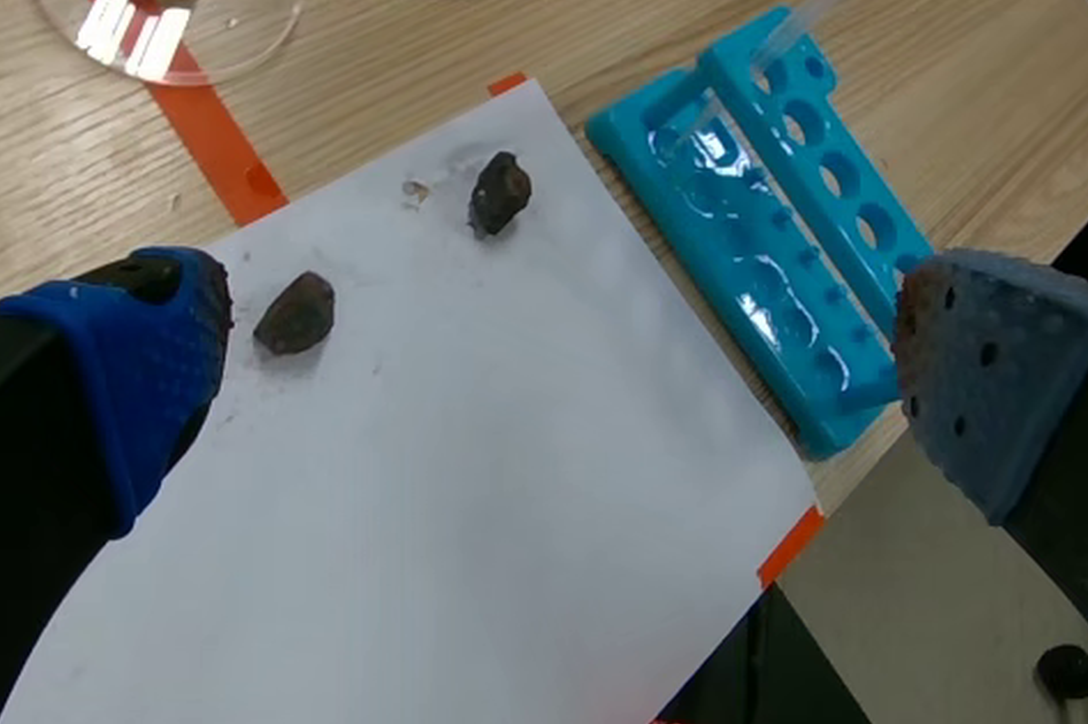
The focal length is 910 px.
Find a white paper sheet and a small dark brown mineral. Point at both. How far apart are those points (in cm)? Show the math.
White paper sheet: pixel (445, 545), depth: about 29.0 cm
Small dark brown mineral: pixel (297, 320), depth: about 27.6 cm
Offset across the image: about 8.5 cm
Depth offset = 29.0 - 27.6 = 1.4 cm
Distance = sqrt(offset across the image^2 + depth offset^2) = sqrt(8.5^2 + 1.4^2) = 8.6 cm
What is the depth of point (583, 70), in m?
0.379
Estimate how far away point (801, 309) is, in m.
0.366
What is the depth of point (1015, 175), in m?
0.481
